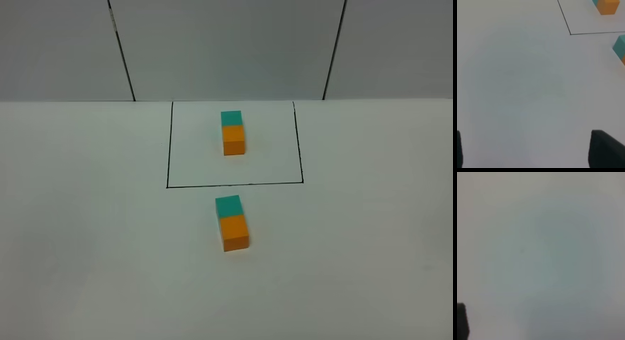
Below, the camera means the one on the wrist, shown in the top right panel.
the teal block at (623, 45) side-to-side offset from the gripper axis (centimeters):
right by 24.3
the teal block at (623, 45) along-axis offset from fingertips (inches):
12.8
